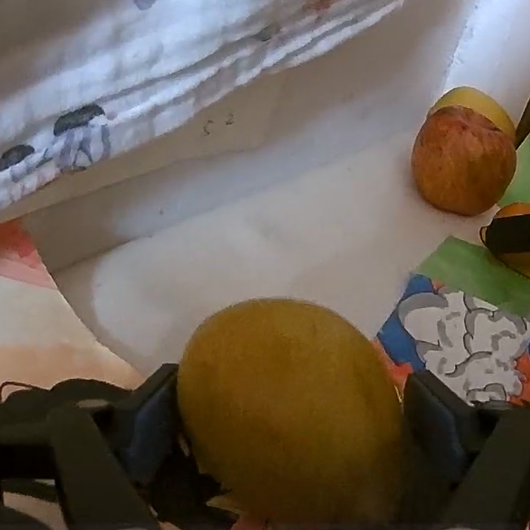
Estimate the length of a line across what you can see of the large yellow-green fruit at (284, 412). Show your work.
Real span: about 5.1 cm
Edges: (180, 412), (400, 412)
Apparent span = 400 - 180 = 220 px
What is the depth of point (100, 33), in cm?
13.3
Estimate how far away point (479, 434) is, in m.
0.102
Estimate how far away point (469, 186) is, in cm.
31.4
